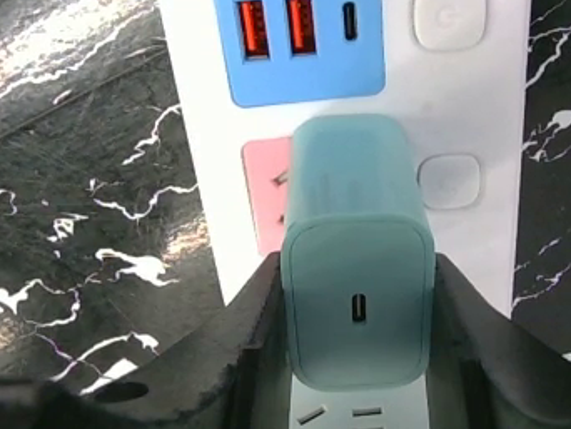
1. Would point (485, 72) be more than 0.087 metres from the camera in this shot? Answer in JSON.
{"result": true}
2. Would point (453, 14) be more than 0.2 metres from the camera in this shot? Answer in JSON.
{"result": false}
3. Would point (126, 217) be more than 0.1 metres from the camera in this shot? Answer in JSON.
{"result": true}
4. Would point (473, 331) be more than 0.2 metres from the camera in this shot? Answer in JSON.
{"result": false}
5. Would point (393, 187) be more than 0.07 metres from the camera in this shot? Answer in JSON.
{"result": true}
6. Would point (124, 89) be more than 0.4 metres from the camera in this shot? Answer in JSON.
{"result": false}
